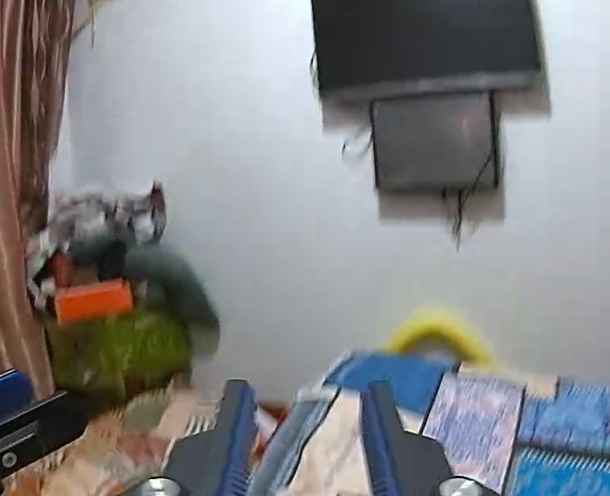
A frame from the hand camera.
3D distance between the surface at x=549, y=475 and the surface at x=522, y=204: 97 cm
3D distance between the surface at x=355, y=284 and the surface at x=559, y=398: 97 cm
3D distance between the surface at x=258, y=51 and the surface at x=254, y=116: 25 cm
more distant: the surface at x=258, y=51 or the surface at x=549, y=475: the surface at x=258, y=51
